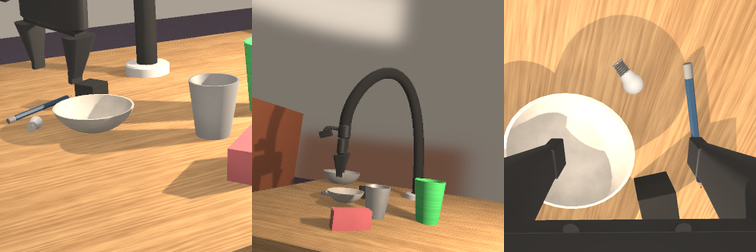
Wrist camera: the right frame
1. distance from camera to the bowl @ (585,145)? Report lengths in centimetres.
Depth: 21.1 cm.
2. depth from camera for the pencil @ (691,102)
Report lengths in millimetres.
201 mm from the camera.
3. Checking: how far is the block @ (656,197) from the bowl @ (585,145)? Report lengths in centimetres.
The distance is about 9.1 cm.
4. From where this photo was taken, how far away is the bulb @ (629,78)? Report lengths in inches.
Close to 7.0 in.
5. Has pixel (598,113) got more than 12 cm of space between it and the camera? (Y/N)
Y
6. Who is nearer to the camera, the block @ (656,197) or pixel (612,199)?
The block @ (656,197), it seems.
